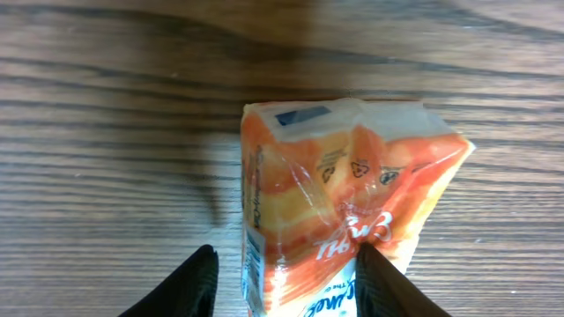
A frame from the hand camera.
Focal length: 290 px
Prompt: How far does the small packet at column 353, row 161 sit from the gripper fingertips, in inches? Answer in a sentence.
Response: The Euclidean distance from the gripper fingertips to the small packet at column 353, row 161 is 1.7 inches.

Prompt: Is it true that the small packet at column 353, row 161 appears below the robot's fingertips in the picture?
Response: No.

